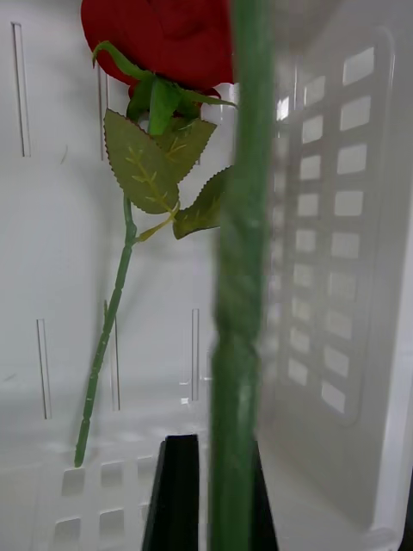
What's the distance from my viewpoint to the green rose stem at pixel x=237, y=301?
Around 24.5 cm.
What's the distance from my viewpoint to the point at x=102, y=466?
Around 24.4 cm.
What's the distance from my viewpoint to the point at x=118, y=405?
Around 24.8 cm.
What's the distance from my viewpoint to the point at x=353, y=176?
Around 19.0 cm.
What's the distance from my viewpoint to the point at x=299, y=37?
Around 22.1 cm.
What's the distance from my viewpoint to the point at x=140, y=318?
Around 24.1 cm.
